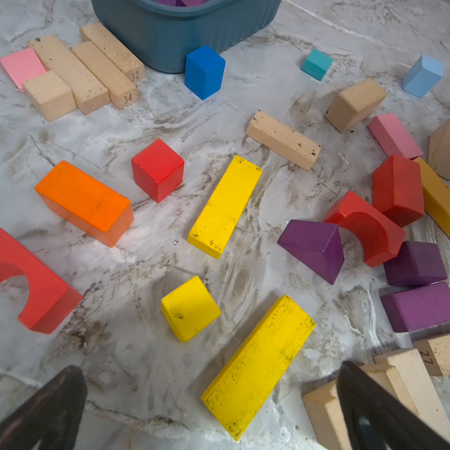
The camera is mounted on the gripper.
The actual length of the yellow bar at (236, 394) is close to 8.6 centimetres.
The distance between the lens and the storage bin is 22.6 centimetres.
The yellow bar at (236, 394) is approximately 3.1 centimetres in width.
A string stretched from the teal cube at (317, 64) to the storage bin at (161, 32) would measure 18.9 centimetres.
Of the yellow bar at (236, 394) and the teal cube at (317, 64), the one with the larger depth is the teal cube.
